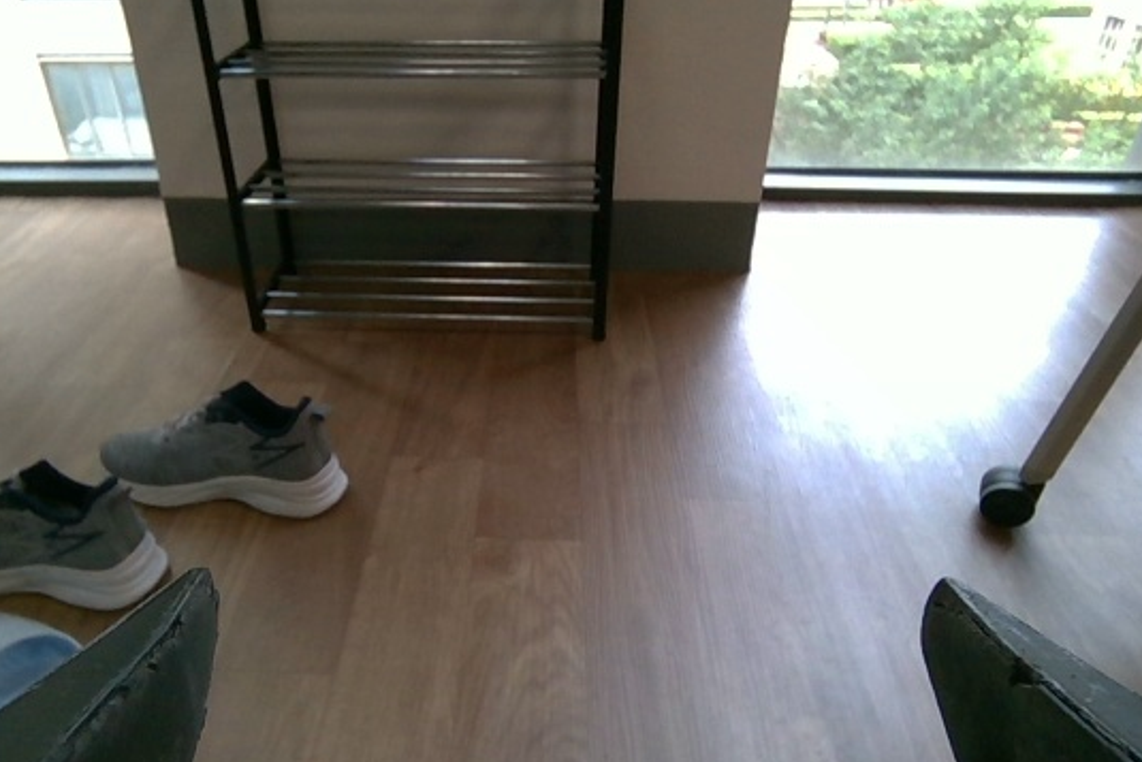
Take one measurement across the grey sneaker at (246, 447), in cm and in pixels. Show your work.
Real span ≈ 24.2 cm
Edge pixels: (115, 436), (334, 455)
Span in pixels = √((334 − 115)² + (455 − 436)²) = 220 px
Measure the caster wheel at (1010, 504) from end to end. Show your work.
Real span ≈ 5.8 cm
Edge pixels: (1010, 468), (1010, 526)
Span in pixels = 526 − 468 = 58 px
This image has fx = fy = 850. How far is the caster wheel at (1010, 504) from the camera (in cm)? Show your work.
Distance from the camera = focal length × real span ÷ span in pixels = 850 × 5.8 ÷ 58 = 85.0 cm
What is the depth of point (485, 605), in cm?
77.1
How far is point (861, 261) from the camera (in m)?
1.41
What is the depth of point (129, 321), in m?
1.23
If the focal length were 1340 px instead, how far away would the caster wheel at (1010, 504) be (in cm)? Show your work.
Distance from the camera = focal length × real span ÷ span in pixels = 1340 × 5.8 ÷ 58 = 134.0 cm
